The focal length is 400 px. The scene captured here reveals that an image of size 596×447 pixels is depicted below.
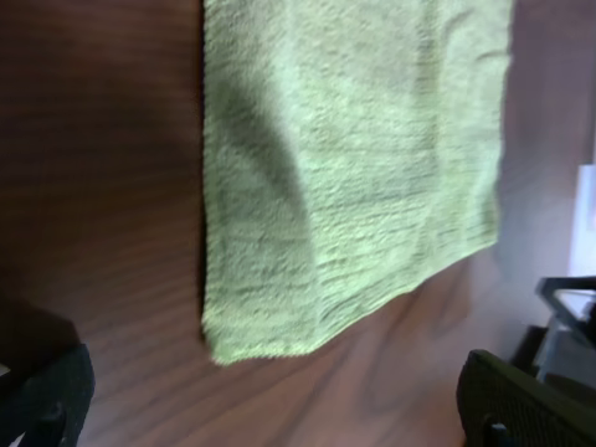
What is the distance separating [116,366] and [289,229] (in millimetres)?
70

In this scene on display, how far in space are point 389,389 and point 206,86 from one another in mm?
196

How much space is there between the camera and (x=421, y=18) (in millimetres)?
208

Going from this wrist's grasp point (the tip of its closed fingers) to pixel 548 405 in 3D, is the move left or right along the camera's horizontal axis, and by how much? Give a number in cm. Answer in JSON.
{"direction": "right", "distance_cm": 4.9}

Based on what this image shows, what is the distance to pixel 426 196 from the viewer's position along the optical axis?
0.217 metres

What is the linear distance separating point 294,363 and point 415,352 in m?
0.124

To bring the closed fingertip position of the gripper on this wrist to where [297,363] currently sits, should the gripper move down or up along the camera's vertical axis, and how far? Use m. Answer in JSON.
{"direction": "down", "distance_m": 0.022}

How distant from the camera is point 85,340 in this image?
0.093 meters

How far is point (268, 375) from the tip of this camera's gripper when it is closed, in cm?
5.9

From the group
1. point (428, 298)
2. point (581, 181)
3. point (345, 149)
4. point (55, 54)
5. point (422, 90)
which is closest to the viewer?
point (55, 54)

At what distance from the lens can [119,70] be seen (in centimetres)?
9.3

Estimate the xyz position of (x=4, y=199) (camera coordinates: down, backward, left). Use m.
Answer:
(-0.005, -0.077, 0.059)

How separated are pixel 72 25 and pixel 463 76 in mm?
238

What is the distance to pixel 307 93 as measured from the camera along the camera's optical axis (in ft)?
0.475

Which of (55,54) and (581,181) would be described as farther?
(581,181)

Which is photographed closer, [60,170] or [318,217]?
[60,170]

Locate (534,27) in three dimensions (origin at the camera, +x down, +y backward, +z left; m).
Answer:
(-0.190, -0.405, -0.229)

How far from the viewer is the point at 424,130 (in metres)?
0.216

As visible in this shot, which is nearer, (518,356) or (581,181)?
(518,356)

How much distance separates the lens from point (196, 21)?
0.355ft

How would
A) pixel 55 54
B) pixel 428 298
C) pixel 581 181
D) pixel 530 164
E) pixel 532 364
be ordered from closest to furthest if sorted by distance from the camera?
pixel 55 54 → pixel 428 298 → pixel 530 164 → pixel 532 364 → pixel 581 181

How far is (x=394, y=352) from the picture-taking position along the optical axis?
0.232 metres

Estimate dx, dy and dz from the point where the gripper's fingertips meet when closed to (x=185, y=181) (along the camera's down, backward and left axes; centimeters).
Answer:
(-4.6, -1.6, 2.4)

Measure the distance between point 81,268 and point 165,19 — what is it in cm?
6.6

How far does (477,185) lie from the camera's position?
292mm

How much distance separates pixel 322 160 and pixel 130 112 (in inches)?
3.02

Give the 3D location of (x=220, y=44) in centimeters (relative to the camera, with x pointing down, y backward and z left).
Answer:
(-5.1, -11.4, 2.2)
